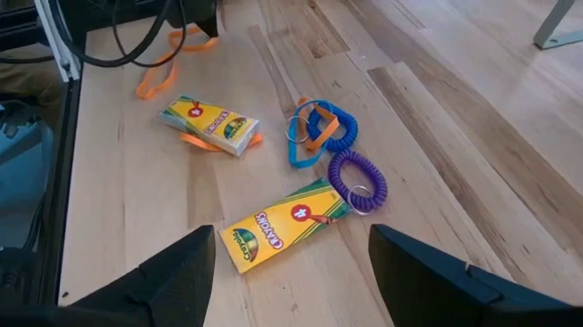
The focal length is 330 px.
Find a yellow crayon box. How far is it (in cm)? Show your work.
Location: (264, 234)
Endpoints: (229, 253), (339, 195)
Span in the image = sqrt((339 - 229)^2 + (253 - 195)^2) = 124 px
Real span ≈ 9.5 cm
Depth = focal length * real span / span in the image = 330 * 9.5 / 124 = 25.3 cm
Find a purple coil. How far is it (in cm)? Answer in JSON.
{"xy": [367, 204], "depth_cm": 25.6}
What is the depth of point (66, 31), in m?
0.392
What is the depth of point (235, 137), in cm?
29.4
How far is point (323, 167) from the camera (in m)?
0.287
